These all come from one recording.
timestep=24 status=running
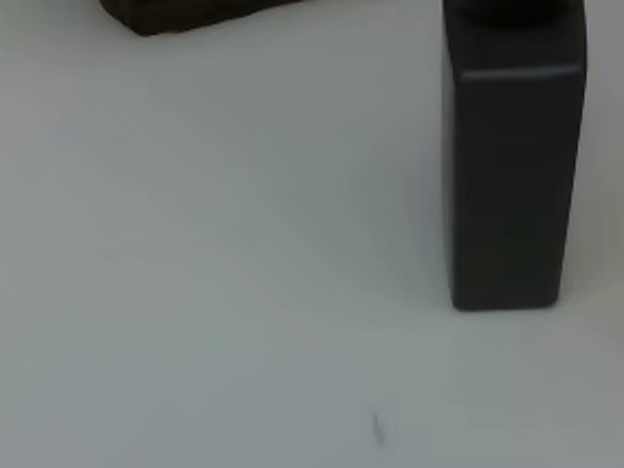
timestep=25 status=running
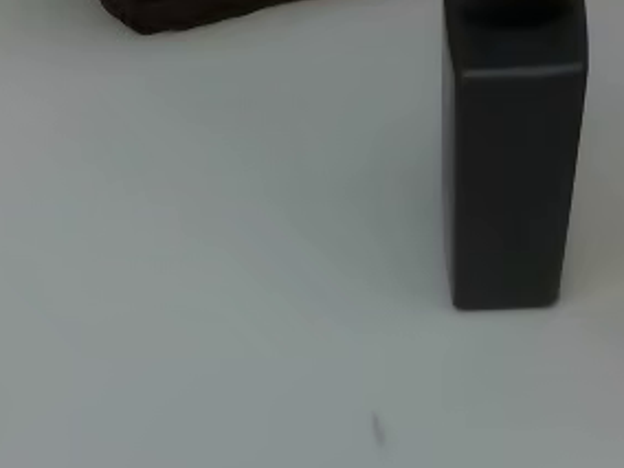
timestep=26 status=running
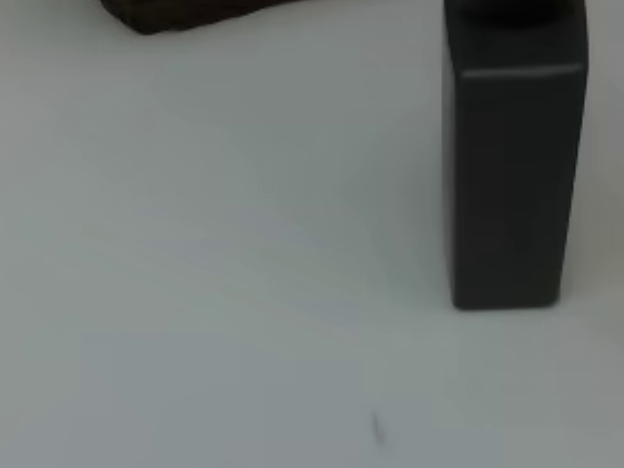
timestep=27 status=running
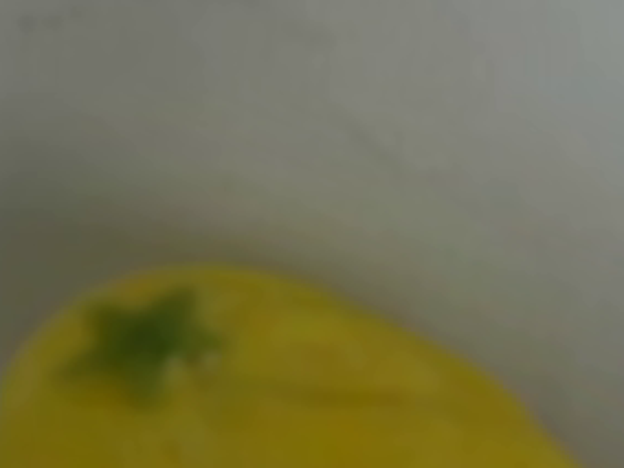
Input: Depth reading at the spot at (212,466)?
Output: 8.5 cm
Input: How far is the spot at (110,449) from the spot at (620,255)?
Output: 4.7 cm
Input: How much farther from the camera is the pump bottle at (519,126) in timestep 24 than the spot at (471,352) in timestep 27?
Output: 25.0 cm
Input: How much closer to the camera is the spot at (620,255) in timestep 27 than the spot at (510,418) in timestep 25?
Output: 29.4 cm
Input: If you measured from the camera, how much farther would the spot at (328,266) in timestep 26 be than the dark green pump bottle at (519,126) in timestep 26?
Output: 8.1 cm
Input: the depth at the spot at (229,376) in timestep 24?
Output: 42.0 cm
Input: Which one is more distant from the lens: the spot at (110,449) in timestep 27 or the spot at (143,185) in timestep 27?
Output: The spot at (143,185) in timestep 27
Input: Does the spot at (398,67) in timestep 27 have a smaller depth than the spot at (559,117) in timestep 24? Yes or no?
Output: Yes
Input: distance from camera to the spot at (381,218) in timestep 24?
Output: 45.7 cm
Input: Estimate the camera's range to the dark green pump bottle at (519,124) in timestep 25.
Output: 36.3 cm
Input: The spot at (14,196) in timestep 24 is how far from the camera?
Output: 47.2 cm
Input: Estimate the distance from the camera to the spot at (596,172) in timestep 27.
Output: 10.8 cm
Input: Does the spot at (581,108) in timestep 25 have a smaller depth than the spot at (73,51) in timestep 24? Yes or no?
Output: Yes
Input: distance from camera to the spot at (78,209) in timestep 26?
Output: 46.6 cm
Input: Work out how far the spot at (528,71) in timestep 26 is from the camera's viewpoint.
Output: 34.9 cm
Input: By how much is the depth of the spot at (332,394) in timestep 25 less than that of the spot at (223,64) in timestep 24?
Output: 9.3 cm
